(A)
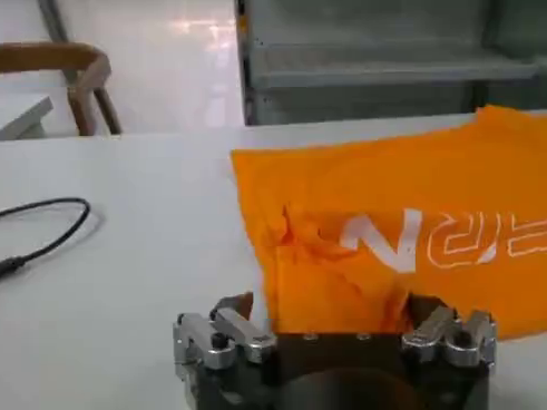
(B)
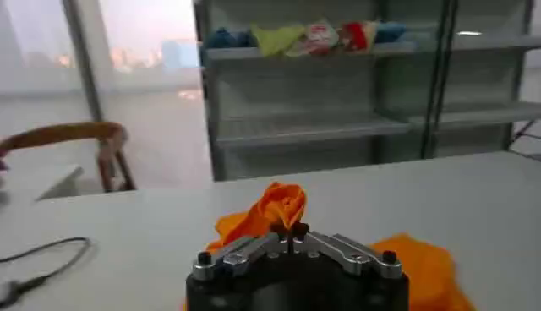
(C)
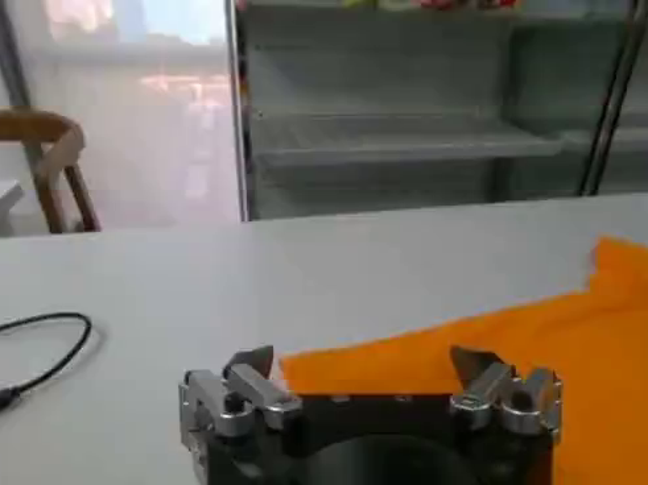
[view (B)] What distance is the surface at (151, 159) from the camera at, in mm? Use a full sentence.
The z-distance from the camera to the surface at (151, 159) is 1759mm.

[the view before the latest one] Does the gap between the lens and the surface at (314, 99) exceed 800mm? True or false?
true

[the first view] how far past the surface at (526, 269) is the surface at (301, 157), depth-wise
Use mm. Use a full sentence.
The surface at (301, 157) is farther from the camera than the surface at (526, 269) by 176mm.

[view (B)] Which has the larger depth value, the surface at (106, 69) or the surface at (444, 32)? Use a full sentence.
Of the two, the surface at (106, 69) and the surface at (444, 32), the farther is the surface at (106, 69).

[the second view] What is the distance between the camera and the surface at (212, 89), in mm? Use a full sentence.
From the lens, the surface at (212, 89) is about 1444mm away.

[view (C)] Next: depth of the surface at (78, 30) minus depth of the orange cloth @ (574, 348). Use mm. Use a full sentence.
The distance from the camera to the surface at (78, 30) minus the distance to the orange cloth @ (574, 348) comes out to 1051mm.

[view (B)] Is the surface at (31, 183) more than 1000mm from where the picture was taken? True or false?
false

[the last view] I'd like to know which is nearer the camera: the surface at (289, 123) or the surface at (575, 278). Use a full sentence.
Of the surface at (289, 123) and the surface at (575, 278), the camera is closer to the surface at (575, 278).

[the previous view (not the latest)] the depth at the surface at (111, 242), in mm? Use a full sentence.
In camera coordinates, the surface at (111, 242) has a depth of 448mm.

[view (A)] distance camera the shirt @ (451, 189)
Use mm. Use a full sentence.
The camera sees the shirt @ (451, 189) at a depth of 360mm.

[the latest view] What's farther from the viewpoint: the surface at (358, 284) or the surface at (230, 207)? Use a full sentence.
When the surface at (358, 284) and the surface at (230, 207) are compared by camera distance, the farther is the surface at (230, 207).

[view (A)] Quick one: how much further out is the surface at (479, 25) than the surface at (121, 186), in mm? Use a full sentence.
The front-to-back separation from the surface at (121, 186) back to the surface at (479, 25) is 932mm.

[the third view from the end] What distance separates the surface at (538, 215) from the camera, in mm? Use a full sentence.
Relative to the camera, the surface at (538, 215) sits at a depth of 313mm.

